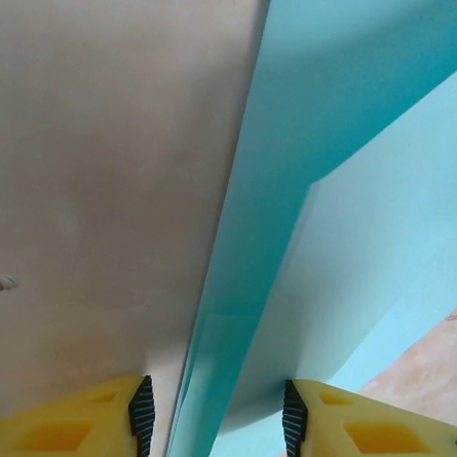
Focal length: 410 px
Estimate the straight-line distance from the gripper tips to the paper located at x=360, y=59.
A. 7.9 cm B. 4.0 cm
=> A
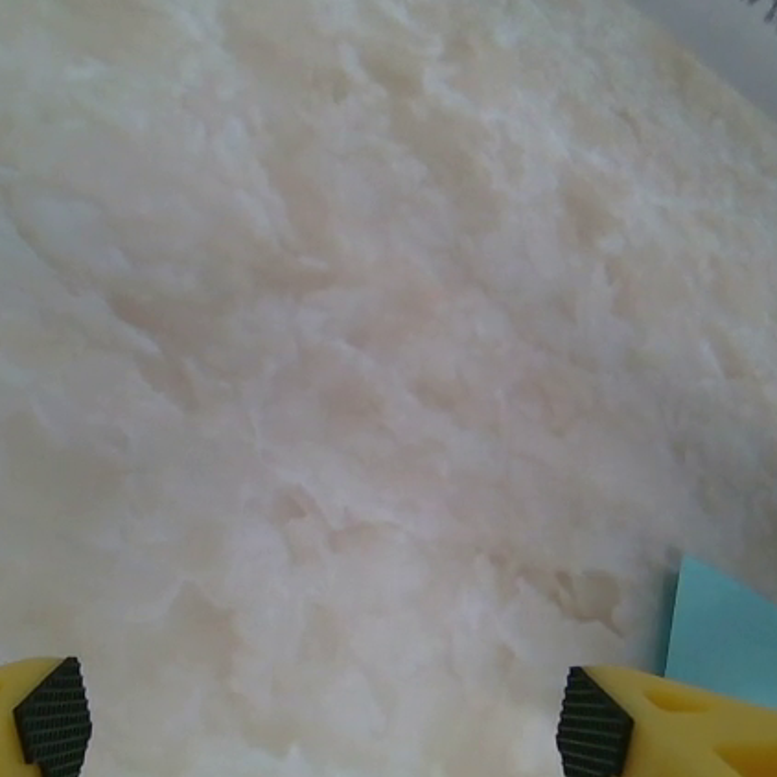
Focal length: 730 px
Estimate the straight-line distance from the gripper tips to the paper located at x=733, y=647.
A. 7.7 cm B. 20.3 cm C. 12.5 cm D. 32.9 cm
=> D
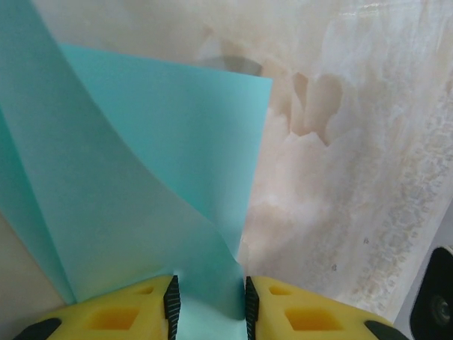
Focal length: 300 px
Estimate the straight-line distance from the gripper tips to the paper located at x=120, y=228.
A. 3.8 cm B. 6.5 cm
=> A
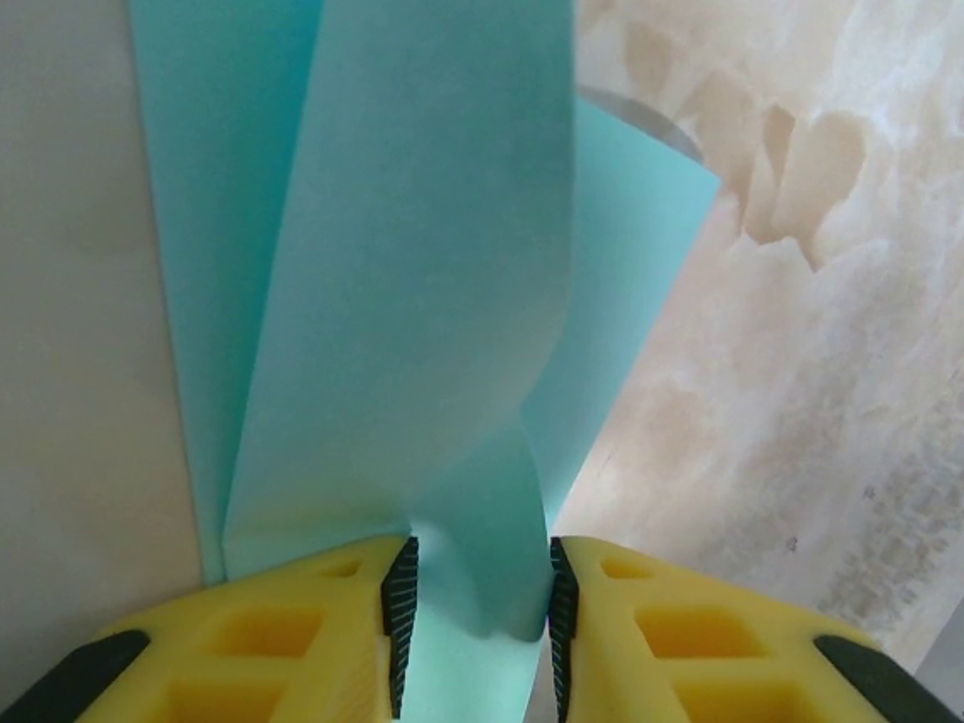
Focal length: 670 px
Estimate the straight-line distance from the gripper tips to the paper located at x=404, y=352.
A. 0.4 cm B. 3.9 cm C. 0.9 cm D. 1.8 cm
=> B
